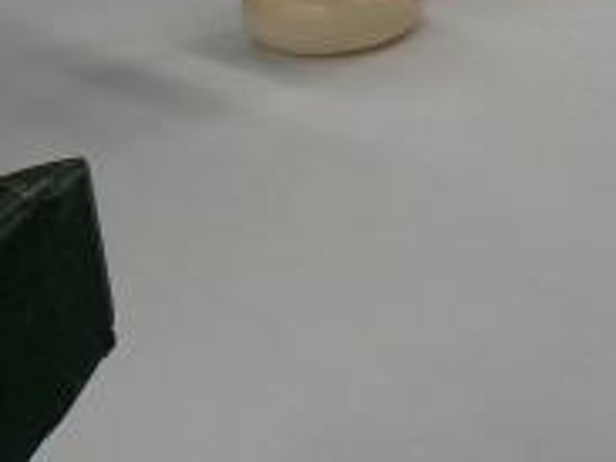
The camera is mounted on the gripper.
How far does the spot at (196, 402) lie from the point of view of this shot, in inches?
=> ~7.8 inches.
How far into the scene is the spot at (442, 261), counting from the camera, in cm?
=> ~22.9 centimetres.
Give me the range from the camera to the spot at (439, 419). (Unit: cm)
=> ~17.7 centimetres.
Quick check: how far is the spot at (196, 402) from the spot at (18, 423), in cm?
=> ~12.2 centimetres.
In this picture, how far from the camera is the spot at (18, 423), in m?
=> ~0.078 metres.
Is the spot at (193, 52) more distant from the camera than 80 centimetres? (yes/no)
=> No.
